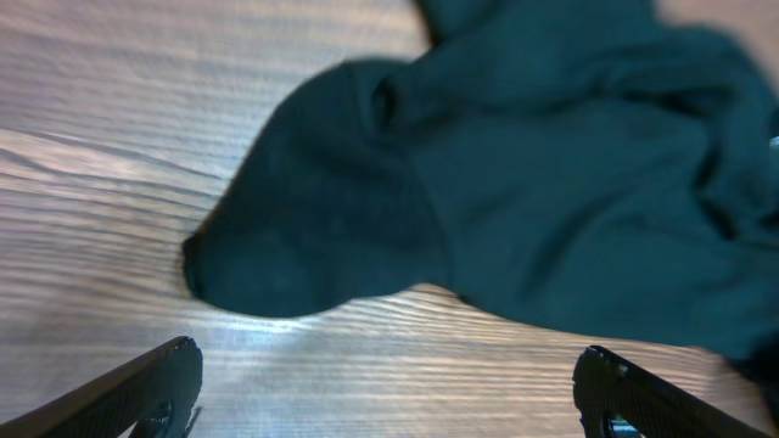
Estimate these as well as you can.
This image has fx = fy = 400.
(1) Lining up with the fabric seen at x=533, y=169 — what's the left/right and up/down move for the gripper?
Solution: Right: 75 mm, up: 5 mm
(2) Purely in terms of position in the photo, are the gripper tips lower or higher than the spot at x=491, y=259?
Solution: Lower
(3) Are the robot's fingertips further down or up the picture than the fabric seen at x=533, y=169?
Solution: Down
